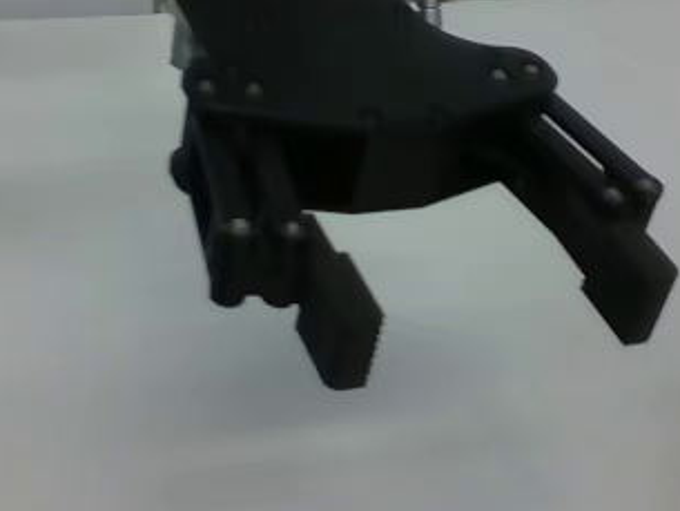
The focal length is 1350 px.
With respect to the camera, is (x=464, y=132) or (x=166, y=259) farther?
(x=166, y=259)

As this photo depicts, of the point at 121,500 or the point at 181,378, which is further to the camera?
the point at 181,378

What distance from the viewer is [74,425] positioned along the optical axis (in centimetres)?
46.2

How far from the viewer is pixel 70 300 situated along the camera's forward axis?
20.89 inches

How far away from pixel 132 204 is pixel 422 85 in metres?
0.303

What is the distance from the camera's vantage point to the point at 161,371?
49.2cm

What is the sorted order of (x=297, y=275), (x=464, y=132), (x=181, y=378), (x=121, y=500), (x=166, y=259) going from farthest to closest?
(x=166, y=259)
(x=181, y=378)
(x=121, y=500)
(x=464, y=132)
(x=297, y=275)

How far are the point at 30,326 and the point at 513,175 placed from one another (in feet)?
0.797

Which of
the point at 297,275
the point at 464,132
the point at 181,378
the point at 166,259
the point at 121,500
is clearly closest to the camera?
the point at 297,275

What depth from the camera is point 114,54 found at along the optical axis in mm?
763

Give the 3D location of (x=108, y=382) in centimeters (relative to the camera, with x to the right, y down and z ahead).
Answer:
(-8.2, 4.5, 48.3)

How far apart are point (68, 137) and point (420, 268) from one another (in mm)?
206

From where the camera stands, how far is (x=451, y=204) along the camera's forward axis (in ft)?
2.016

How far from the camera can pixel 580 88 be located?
2.435 ft

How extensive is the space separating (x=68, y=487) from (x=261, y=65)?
0.580 ft

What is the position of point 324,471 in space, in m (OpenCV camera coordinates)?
(-0.005, 0.070, 0.445)

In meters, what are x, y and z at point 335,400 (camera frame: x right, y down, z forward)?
(-0.002, 0.051, 0.479)

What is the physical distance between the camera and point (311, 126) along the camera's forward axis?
0.314 m

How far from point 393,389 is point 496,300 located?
76mm

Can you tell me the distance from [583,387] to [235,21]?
0.225m

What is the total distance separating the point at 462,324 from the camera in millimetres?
526

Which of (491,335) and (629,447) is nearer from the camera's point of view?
(629,447)

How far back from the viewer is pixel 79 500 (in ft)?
1.406
